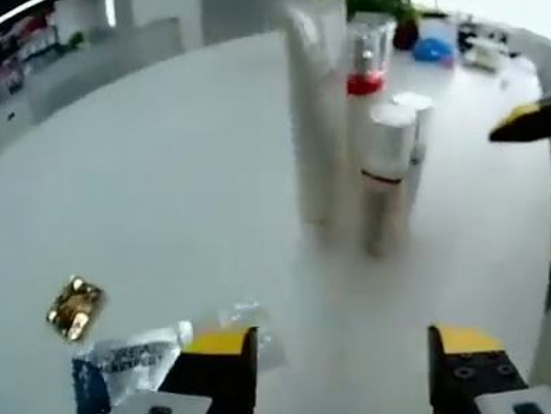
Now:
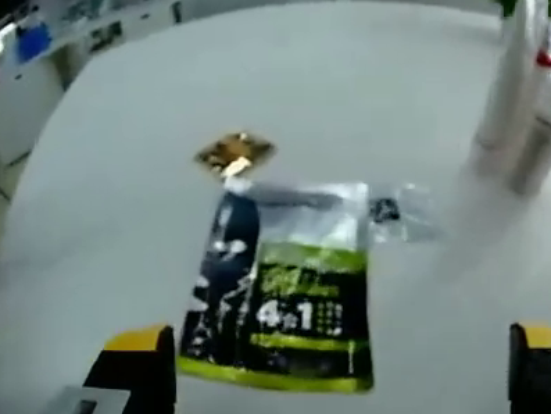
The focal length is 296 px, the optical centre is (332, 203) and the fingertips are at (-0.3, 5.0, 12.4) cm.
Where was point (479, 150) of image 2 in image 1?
[310, 229]
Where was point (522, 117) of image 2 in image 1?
[348, 168]
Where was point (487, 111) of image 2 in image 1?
[300, 181]
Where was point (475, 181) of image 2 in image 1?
[317, 265]
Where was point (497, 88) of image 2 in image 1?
[300, 149]
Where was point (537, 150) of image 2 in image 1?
[380, 212]
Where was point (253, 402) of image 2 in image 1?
out of view
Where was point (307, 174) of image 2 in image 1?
[139, 318]
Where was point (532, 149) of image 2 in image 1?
[372, 211]
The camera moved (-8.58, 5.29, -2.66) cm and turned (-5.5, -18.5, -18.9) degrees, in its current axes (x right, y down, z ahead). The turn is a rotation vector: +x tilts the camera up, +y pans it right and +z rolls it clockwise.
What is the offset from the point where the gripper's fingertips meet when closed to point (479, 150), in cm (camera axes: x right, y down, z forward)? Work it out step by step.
Same point in image 1: (310, 229)
Lens distortion: too large to triangulate
Estimated depth ≈ 25.6 cm
Right of the camera ≈ 14.1 cm
Down from the camera ≈ -5.0 cm
Offset = (right, down, depth) − fingertips = (14.1, -5.0, 25.6) − (-0.3, 5.0, 12.4) = (14.4, -10.0, 13.2) cm
Between the fingers? no
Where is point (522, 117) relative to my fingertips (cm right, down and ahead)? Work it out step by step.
Same point in image 1: (348, 168)
Lens distortion: too large to triangulate
Estimated depth ≈ 24.0 cm
Right of the camera ≈ 18.8 cm
Down from the camera ≈ -8.5 cm
Offset = (right, down, depth) − fingertips = (18.8, -8.5, 24.0) − (-0.3, 5.0, 12.4) = (19.1, -13.5, 11.6) cm
Between the fingers? no
